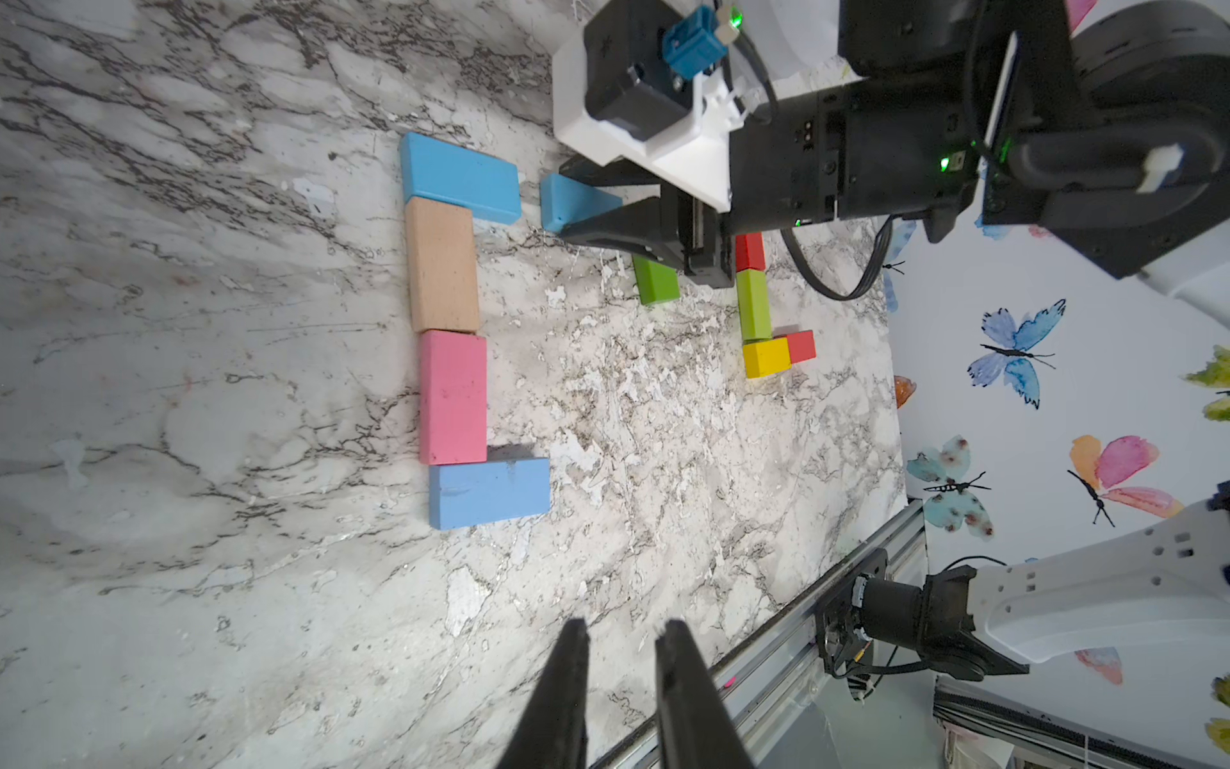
Of the pair the green block at 749,281 and the pink block at 450,354, the one farther out is the green block.
The tan block at 442,254 is approximately 3.2 centimeters in width.
A ruler laid along the tan block at 442,254 would read about 6.1 centimeters.
The breadth of the blue block at 455,174 is about 3.0 centimeters.
